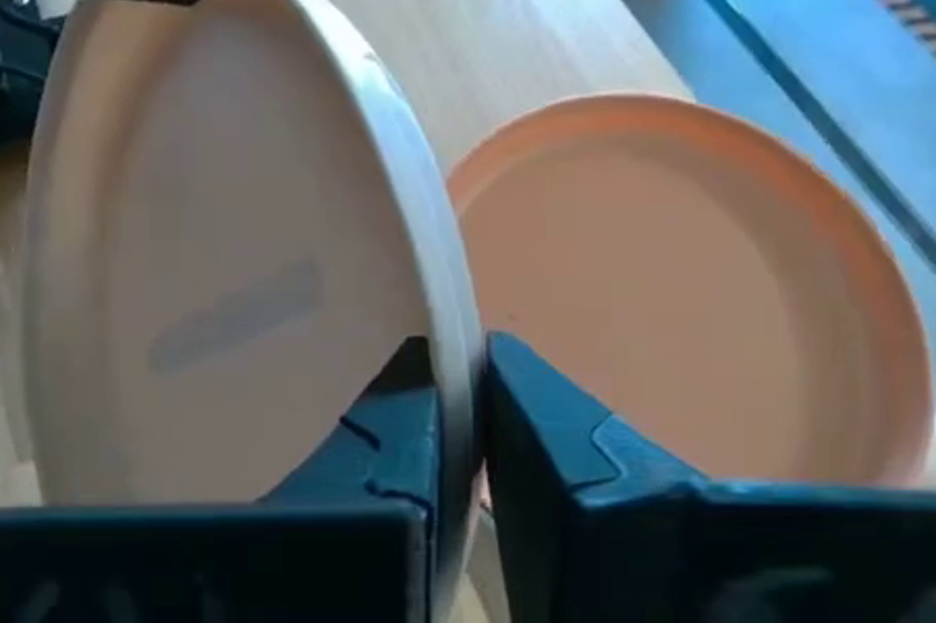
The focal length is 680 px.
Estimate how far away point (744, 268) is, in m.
0.251
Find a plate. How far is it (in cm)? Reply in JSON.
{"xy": [681, 262], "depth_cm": 25.2}
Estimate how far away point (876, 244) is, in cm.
24.0
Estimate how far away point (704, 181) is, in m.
0.265
